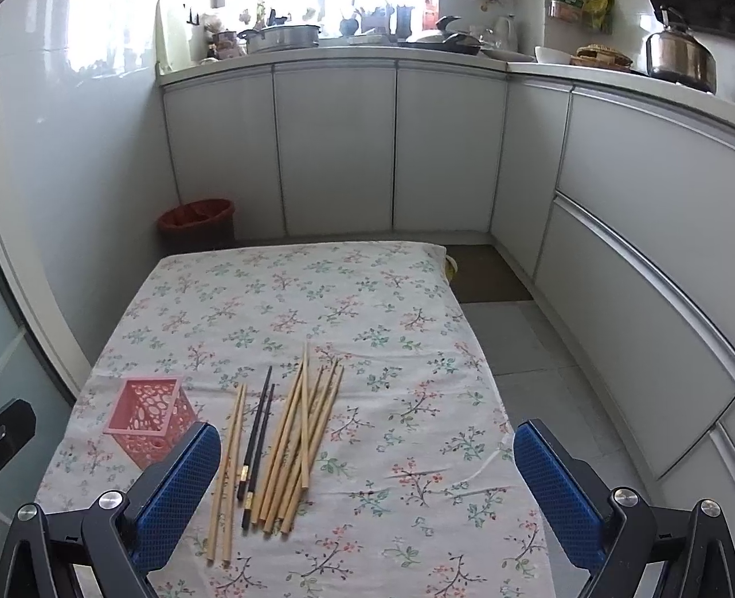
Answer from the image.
point column 336, row 155 camera depth: 113.6 cm
point column 480, row 493 z distance from camera: 31.2 cm
point column 582, row 519 depth (from camera): 6.1 cm
camera range to point column 277, row 514: 29.6 cm
point column 109, row 186 observed depth: 70.1 cm
